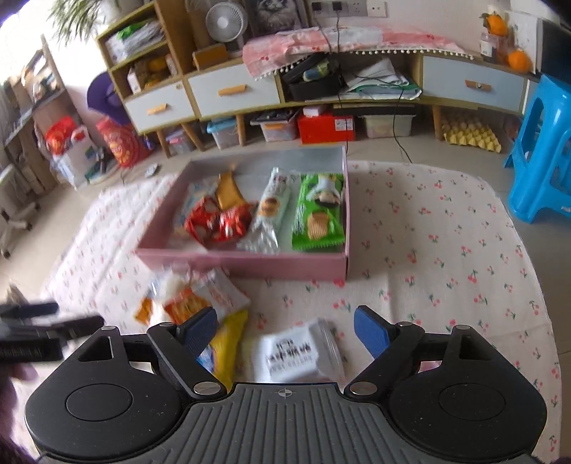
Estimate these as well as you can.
Prompt: Suppose a gap were cut just big enough for the pink box located at x=312, y=160 to drop through. Could the green pack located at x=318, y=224 be dropped through it? Return JSON.
Response: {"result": "yes"}

Prompt: If both were moved onto an empty tray, which would take up more of its surface, the pink box located at x=312, y=160 or the green pack? Return JSON.
Response: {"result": "the pink box"}

